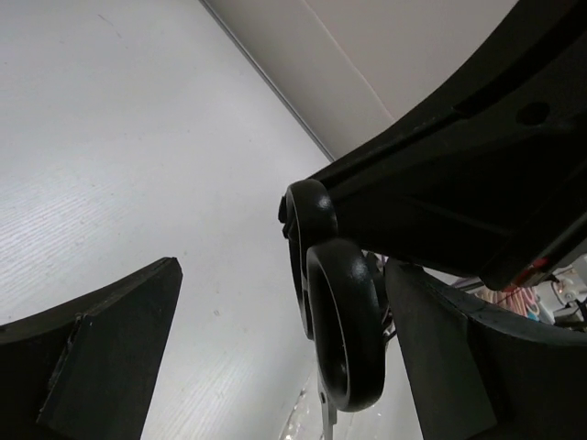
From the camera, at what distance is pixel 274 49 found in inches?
31.18

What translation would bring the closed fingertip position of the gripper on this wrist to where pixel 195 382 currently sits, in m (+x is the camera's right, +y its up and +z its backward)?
(-0.104, -0.157, -0.243)

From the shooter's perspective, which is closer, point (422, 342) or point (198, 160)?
point (422, 342)

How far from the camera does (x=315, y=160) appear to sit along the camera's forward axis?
2.497 feet

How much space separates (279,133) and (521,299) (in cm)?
96.0

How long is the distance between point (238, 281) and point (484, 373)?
1.435ft

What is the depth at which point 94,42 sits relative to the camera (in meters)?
0.499

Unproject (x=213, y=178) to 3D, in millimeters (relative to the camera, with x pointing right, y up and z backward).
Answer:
(-125, 71, -540)

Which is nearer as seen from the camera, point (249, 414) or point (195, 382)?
point (195, 382)

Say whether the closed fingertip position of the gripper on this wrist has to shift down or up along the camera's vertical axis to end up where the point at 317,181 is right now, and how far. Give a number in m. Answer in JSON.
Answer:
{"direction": "up", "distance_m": 0.029}

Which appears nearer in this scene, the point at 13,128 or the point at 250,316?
the point at 13,128

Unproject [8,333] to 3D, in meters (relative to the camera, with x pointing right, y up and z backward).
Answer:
(-0.059, -0.022, -0.073)

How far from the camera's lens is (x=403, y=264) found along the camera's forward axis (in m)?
0.131

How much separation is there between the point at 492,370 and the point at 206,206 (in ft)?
1.556

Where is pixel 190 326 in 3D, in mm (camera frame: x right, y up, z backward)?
(-123, -118, -416)

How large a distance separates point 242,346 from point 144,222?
195 millimetres

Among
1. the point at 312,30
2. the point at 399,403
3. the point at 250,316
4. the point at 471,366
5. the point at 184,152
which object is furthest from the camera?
the point at 312,30

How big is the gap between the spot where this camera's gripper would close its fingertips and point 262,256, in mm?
395

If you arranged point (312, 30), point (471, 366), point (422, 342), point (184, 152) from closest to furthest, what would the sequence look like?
point (471, 366) < point (422, 342) < point (184, 152) < point (312, 30)

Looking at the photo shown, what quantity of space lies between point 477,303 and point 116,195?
424mm

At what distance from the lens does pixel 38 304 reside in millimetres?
325

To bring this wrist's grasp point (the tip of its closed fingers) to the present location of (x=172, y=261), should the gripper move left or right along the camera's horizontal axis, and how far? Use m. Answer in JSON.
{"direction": "left", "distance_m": 0.043}

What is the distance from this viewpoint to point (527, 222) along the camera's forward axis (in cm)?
12.6

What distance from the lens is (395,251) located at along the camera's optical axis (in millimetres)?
133

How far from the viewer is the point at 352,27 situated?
2.321 ft

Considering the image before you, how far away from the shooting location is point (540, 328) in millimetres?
75

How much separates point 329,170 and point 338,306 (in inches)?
2.21
